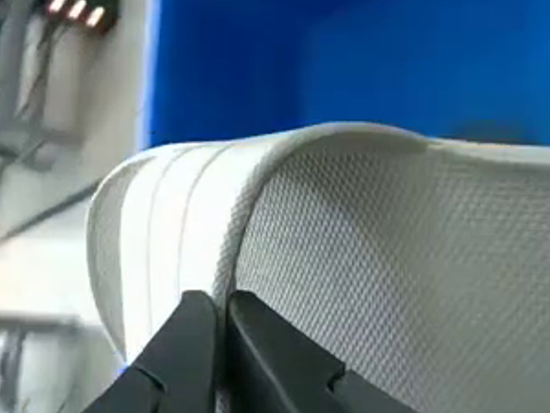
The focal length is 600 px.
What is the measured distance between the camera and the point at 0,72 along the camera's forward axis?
10.909ft

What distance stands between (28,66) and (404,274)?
3.91 metres

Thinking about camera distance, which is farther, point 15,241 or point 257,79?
point 15,241

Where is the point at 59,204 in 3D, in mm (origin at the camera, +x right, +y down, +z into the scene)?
(-1339, -13, 3538)

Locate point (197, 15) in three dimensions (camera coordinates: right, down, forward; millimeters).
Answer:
(-86, -206, 642)

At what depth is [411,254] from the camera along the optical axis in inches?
5.11

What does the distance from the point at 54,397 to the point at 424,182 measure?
10.453 feet

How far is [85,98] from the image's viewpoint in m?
3.60

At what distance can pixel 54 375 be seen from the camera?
294.2 cm

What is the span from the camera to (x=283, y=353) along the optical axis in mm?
80

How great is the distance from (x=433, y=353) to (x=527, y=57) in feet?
1.48

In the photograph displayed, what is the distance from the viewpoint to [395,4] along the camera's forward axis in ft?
2.10

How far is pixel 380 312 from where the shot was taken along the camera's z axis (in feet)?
0.43

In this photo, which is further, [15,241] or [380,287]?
[15,241]

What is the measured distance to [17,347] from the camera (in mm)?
2850

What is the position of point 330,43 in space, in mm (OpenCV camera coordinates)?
(60, -186, 703)

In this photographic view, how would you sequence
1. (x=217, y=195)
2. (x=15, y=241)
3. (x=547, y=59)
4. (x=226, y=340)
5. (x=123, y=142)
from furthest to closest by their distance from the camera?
1. (x=15, y=241)
2. (x=123, y=142)
3. (x=547, y=59)
4. (x=217, y=195)
5. (x=226, y=340)

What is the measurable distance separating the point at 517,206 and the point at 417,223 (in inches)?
0.74

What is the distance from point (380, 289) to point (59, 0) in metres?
3.67

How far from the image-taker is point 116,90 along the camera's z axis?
325.5 centimetres

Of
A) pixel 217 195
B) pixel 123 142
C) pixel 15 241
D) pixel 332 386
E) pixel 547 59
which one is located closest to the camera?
pixel 332 386

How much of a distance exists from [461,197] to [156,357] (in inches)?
3.01

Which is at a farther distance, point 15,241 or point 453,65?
point 15,241
